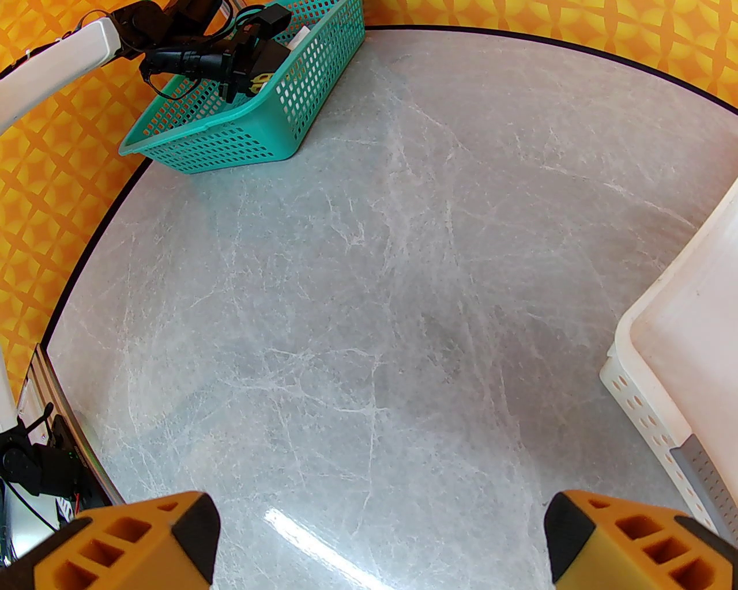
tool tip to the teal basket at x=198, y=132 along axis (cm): 29
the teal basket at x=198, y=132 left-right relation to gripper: left
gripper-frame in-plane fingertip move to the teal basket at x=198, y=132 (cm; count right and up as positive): [-17, 10]
